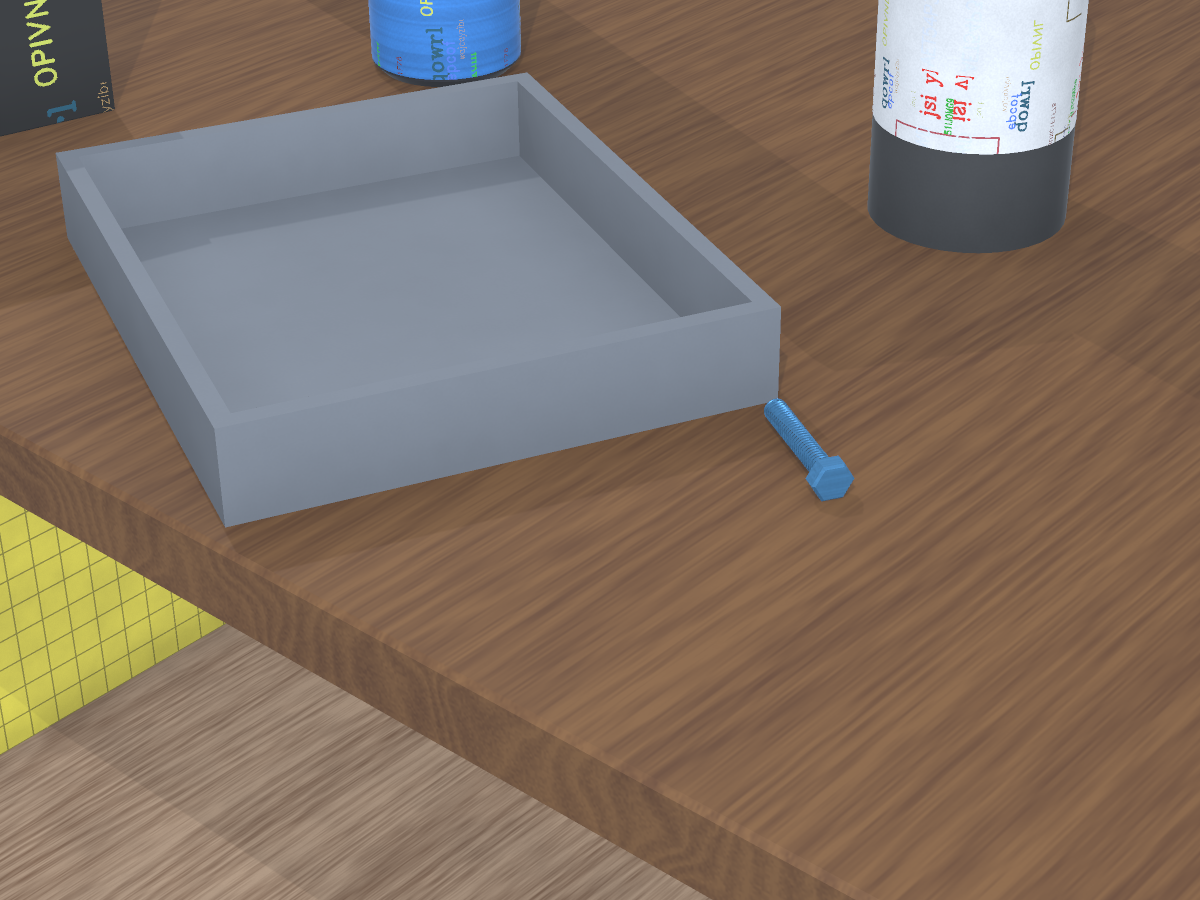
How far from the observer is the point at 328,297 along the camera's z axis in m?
0.84

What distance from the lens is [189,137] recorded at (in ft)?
2.89

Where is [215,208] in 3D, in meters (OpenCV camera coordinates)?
(-0.148, -0.093, 0.899)

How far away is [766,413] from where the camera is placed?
0.76m

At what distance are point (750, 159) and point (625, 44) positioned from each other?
137 mm

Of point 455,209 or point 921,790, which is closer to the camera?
point 921,790

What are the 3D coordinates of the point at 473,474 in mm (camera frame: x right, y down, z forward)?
(-40, 8, 738)

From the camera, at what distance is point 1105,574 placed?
68.7cm

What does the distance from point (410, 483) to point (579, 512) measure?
56 mm

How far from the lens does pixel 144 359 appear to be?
0.78 meters

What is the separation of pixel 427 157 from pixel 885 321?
0.21m

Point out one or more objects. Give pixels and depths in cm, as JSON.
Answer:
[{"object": "tray", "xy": [405, 289], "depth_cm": 84.2}]

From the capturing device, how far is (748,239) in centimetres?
88.1

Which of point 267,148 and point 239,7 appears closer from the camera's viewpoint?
point 267,148

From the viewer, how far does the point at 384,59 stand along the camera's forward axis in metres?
1.01

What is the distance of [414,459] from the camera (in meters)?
0.73

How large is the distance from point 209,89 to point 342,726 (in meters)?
0.84
